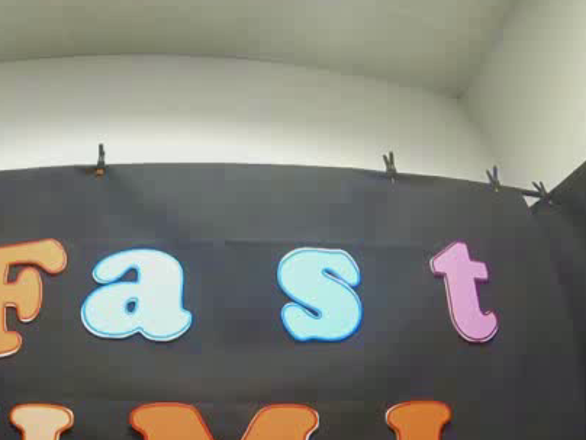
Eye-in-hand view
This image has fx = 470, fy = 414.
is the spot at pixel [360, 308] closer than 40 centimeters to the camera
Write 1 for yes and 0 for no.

0

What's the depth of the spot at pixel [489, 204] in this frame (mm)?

Depth: 1211 millimeters.

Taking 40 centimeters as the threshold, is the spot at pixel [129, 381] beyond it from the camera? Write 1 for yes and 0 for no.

1

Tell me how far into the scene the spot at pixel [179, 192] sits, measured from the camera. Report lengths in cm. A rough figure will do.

Approximately 106 centimeters.

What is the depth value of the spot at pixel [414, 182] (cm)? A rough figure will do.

120 centimeters or so.

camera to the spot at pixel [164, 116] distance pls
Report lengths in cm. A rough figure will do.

Close to 195 centimeters.

